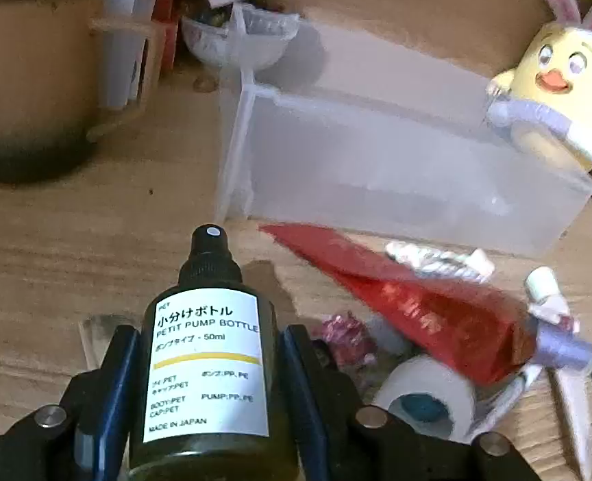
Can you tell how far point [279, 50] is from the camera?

It's 30.8 centimeters away.

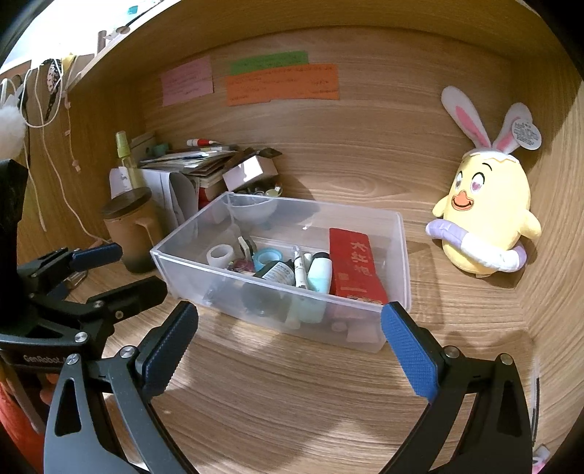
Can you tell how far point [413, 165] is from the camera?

It's 32.0 centimeters away.

